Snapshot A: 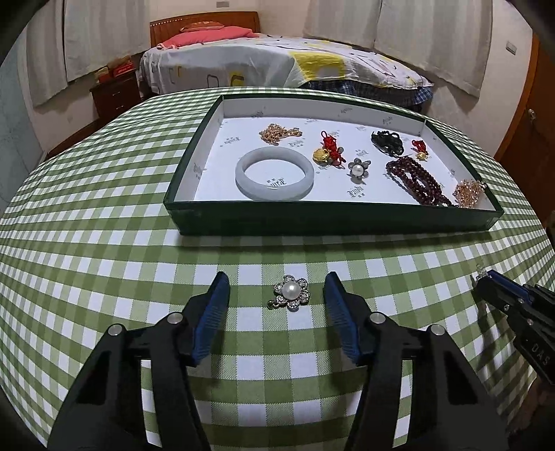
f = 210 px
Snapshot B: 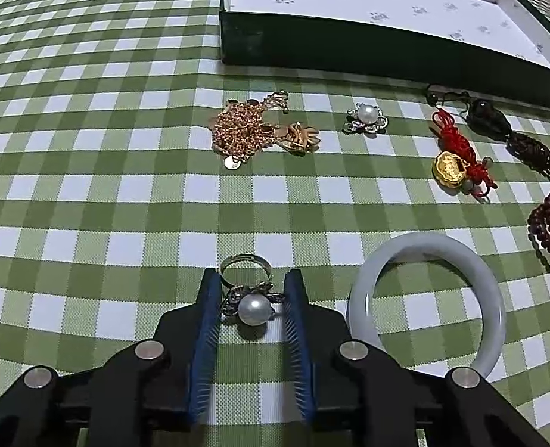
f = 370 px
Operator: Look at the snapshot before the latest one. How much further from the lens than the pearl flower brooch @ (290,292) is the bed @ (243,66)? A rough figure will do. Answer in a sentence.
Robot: The depth offset of the bed @ (243,66) relative to the pearl flower brooch @ (290,292) is 16 inches.
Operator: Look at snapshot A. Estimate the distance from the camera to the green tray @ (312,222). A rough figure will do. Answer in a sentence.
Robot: In camera coordinates, the green tray @ (312,222) has a depth of 5 inches.
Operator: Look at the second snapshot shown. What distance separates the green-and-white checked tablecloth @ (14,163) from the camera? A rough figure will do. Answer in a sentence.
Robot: By my estimate, the green-and-white checked tablecloth @ (14,163) is 6 inches from the camera.
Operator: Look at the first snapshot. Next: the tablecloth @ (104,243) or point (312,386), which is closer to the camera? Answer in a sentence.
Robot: In the depth comparison of the tablecloth @ (104,243) and point (312,386), the closer one is point (312,386).
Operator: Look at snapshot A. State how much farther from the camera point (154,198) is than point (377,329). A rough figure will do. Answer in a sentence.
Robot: Behind point (377,329), at a greater camera distance, sits point (154,198), by 4 inches.
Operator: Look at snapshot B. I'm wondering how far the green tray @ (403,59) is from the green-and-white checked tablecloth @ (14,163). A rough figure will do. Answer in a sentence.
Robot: The distance from the green-and-white checked tablecloth @ (14,163) to the green tray @ (403,59) is 9 inches.
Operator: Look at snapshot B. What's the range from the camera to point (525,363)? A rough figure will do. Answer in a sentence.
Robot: From the lens, point (525,363) is about 5 inches away.
